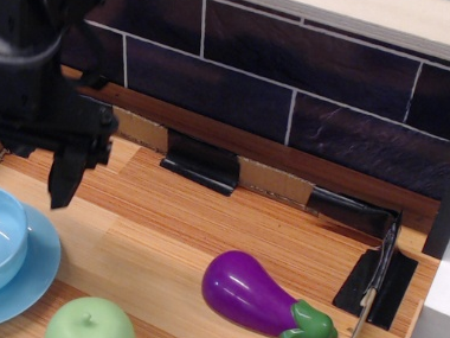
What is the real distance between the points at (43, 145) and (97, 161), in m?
0.028
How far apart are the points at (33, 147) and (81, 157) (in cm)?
2.9
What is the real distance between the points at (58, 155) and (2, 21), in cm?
8.2
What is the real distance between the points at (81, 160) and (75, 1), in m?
0.085
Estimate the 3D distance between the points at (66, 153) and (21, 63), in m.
0.064
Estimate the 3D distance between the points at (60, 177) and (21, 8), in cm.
10.6
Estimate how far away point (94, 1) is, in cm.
30.4
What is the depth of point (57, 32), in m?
0.293
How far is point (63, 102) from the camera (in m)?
0.347
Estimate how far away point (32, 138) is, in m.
0.357
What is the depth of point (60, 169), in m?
0.357
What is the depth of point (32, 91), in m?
0.320
